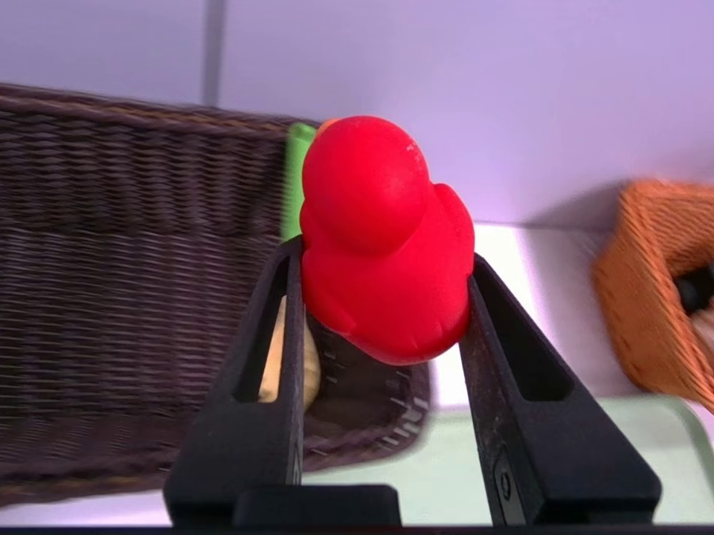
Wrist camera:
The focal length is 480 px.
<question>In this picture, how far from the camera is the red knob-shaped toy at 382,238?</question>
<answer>approx. 3.8 in</answer>
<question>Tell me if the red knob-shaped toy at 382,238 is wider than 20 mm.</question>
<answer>yes</answer>
